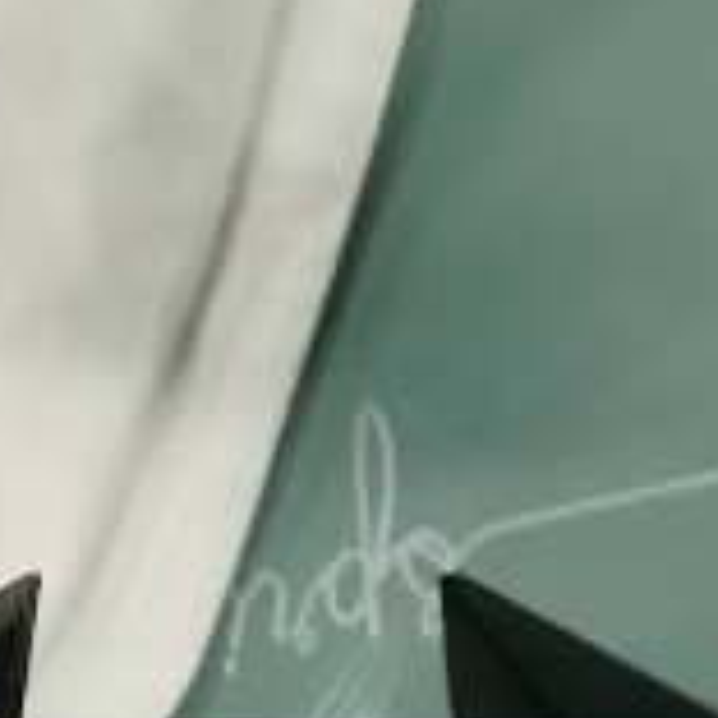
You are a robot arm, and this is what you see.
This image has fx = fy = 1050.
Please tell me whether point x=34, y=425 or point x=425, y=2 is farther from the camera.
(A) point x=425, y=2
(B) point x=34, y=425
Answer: (B) point x=34, y=425
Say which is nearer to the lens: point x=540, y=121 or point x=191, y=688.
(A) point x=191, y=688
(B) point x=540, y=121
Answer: (B) point x=540, y=121
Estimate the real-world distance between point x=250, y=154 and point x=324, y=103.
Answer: 1.8 centimeters
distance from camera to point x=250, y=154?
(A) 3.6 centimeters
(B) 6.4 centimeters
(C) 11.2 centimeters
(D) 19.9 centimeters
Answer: (D) 19.9 centimeters
